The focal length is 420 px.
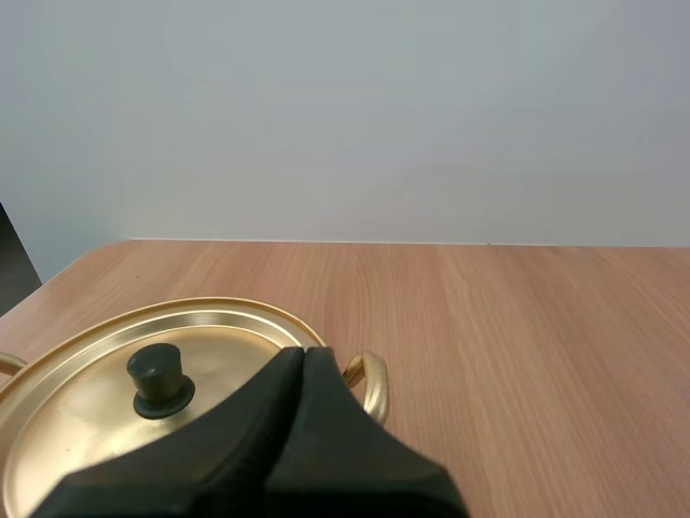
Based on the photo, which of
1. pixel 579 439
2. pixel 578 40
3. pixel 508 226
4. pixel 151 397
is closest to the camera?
pixel 151 397

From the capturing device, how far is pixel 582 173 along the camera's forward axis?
44.8cm

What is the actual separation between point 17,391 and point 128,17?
355 millimetres

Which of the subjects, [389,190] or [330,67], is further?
[389,190]

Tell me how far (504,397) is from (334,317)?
15.6cm

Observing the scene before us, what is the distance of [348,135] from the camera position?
0.443m

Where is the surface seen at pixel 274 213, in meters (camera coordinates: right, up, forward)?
(-0.092, 0.053, 0.496)

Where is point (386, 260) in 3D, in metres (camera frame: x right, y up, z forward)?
(0.037, -0.003, 0.467)

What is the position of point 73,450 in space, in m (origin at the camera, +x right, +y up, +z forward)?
(-0.122, -0.084, 0.182)

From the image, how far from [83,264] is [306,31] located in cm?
35.4

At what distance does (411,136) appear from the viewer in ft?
1.444

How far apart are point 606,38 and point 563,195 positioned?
0.155 m

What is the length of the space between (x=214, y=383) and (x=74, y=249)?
450mm

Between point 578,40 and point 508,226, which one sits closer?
point 578,40

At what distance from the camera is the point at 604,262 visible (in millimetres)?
456

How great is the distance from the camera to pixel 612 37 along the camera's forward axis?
1.256 feet

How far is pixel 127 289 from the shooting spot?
16.72 inches

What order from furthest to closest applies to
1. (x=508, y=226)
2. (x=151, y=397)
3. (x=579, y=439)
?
(x=508, y=226), (x=579, y=439), (x=151, y=397)

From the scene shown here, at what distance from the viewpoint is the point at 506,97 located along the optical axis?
41.5cm

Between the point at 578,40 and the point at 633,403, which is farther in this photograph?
the point at 578,40

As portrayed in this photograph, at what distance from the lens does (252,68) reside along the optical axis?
0.413m

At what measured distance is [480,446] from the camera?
260mm

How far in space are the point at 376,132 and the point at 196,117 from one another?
191mm
